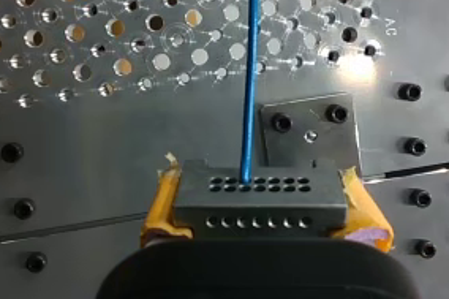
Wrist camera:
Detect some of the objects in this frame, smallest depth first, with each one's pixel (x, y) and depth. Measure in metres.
- black bolt: [11, 152]; 0.244 m
- black bolt: [22, 209]; 0.249 m
- black bolt: [282, 124]; 0.251 m
- black bolt: [335, 113]; 0.252 m
- black bolt: [35, 263]; 0.254 m
- small metal plate: [312, 138]; 0.255 m
- black bolt: [408, 92]; 0.255 m
- black bolt: [415, 146]; 0.263 m
- black bolt: [421, 198]; 0.268 m
- black bolt: [426, 249]; 0.273 m

